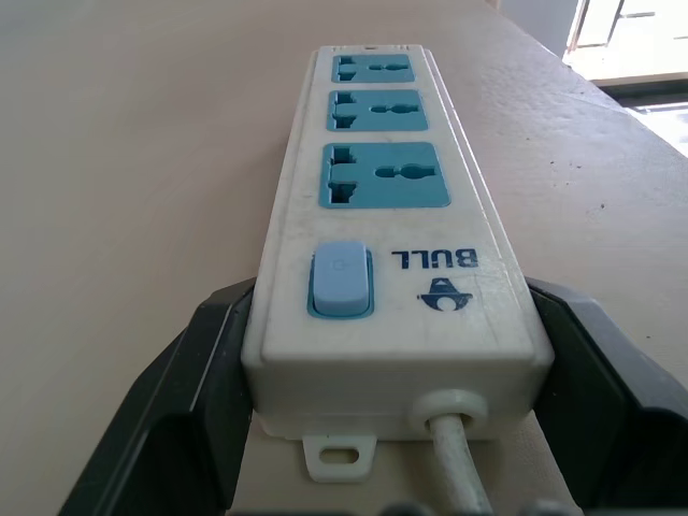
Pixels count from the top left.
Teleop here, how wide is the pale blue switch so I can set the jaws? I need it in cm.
roughly 1.2 centimetres
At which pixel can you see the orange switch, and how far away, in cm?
can't see any orange switch
